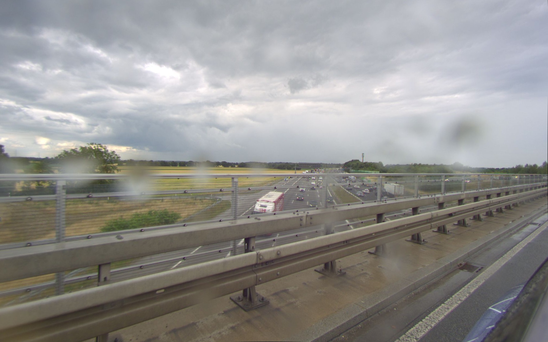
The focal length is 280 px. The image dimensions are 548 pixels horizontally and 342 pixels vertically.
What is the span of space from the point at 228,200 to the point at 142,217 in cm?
2986

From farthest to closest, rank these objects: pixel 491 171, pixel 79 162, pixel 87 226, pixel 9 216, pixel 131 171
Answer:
pixel 79 162 → pixel 9 216 → pixel 87 226 → pixel 491 171 → pixel 131 171

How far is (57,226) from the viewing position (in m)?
42.6

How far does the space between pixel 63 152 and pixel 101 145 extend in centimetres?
868

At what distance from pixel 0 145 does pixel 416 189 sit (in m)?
92.3

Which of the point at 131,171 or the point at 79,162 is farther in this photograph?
the point at 79,162

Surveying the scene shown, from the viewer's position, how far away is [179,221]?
4144 centimetres

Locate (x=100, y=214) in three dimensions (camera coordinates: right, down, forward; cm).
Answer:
(-3134, 825, 5216)

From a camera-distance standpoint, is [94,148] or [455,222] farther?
[94,148]

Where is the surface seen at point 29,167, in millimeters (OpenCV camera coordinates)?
(-58020, -169, 68186)

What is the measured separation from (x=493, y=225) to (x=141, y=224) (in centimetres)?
3448

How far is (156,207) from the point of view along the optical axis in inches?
2337

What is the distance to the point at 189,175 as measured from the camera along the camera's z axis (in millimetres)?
3577

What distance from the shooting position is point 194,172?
11.6ft

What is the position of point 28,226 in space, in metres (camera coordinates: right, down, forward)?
(-35.44, 8.31, 41.62)

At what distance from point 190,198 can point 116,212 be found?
18191 mm

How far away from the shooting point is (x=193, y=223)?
41358 millimetres

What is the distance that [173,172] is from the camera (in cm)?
342

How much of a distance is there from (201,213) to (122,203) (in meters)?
24.6

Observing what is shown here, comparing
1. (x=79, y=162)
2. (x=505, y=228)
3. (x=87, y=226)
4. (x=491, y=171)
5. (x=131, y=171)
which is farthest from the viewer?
(x=79, y=162)

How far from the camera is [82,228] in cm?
3948

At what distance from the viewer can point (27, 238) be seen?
35.0 meters

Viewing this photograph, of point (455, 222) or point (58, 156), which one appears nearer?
point (455, 222)
